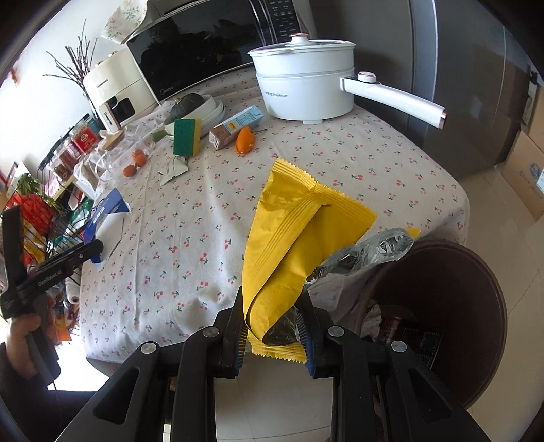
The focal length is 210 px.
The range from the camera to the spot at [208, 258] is 11.0 in.
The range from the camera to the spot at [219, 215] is 12.0 in.
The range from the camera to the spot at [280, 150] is 14.3 in.
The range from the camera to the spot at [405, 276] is 11.7 in.
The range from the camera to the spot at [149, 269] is 11.6 in.
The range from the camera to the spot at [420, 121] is 14.2 in.
